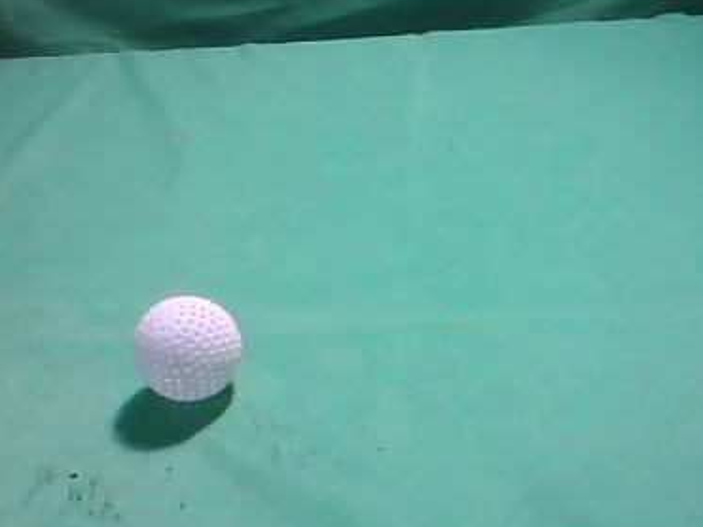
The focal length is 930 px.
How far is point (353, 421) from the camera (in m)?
0.352
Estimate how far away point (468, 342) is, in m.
0.386
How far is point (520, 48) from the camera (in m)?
0.658
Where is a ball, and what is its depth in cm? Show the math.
Position in the image: (186, 338)
Endpoints: (135, 348), (241, 348)
Span in pixels = 241 − 135 = 106 px
Physical span ≈ 3.9 cm
Distance = focal length × physical span ÷ span in pixels = 930 × 3.9 ÷ 106 = 34.2 cm
